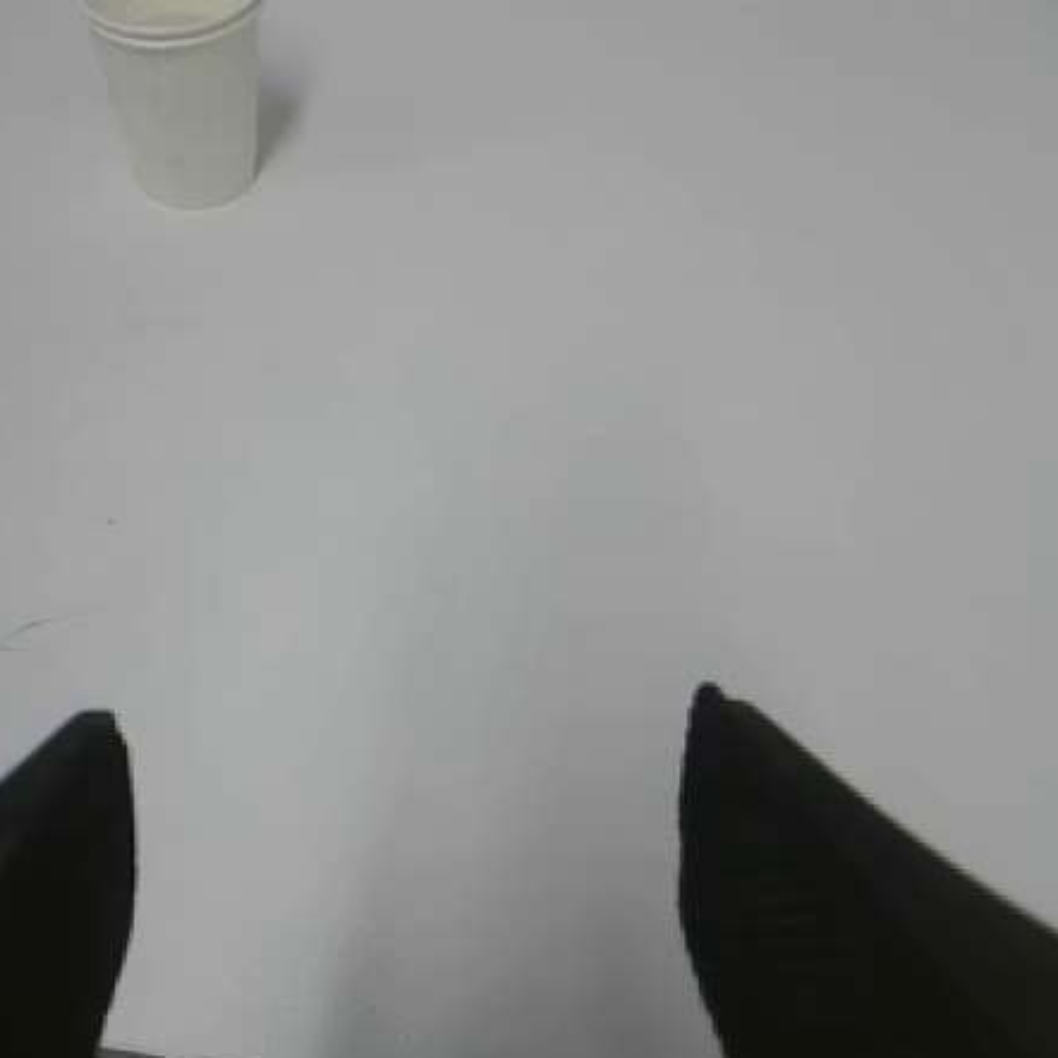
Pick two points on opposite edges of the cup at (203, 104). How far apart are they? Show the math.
True span ≈ 5.6 cm
Edge pixels: (113, 104), (257, 104)
Span in pixels = 257 - 113 = 144 px
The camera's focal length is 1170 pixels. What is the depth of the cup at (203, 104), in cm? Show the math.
Distance from the camera = focal length * true span / span in pixels = 1170 * 5.6 / 144 = 45.5 cm
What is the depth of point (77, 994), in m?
0.100
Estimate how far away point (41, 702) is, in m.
0.364
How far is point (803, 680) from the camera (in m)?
0.379
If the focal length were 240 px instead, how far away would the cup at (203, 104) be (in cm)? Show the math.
Distance from the camera = focal length * true span / span in pixels = 240 * 5.6 / 144 = 9.3 cm
